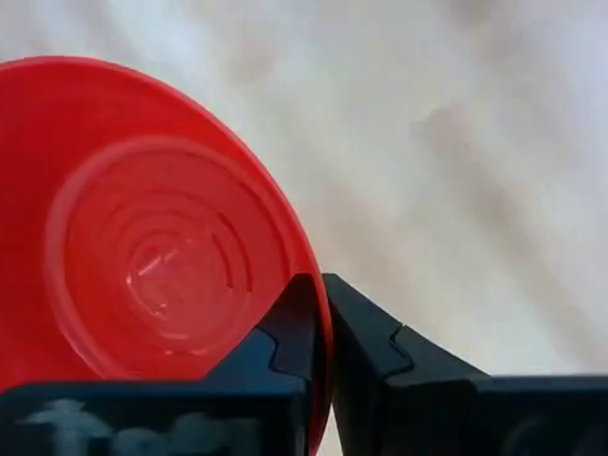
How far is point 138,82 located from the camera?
0.345 ft

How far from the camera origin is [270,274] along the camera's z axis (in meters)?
0.129

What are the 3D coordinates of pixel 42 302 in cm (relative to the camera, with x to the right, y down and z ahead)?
(-9.0, 2.5, 13.6)

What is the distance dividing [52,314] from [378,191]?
166mm

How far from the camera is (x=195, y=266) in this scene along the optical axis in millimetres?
134

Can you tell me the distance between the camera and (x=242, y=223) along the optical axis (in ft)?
0.420

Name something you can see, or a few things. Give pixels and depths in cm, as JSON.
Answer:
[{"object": "bowl", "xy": [91, 241], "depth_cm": 13.5}]

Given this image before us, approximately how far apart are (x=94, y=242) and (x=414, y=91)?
0.591 ft

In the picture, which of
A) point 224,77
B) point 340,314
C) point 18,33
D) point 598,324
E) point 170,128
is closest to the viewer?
point 340,314

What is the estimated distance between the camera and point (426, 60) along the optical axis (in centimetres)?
22.9

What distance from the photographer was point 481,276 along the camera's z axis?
220mm

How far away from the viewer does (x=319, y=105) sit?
239mm

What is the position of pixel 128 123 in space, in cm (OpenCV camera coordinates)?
(-5.1, -3.0, 11.8)

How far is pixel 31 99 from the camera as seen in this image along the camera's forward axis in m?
0.107

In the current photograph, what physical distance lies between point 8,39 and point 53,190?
0.240 meters

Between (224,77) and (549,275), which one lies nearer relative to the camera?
(549,275)

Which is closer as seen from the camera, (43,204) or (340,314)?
(340,314)

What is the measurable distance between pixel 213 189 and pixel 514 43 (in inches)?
7.41
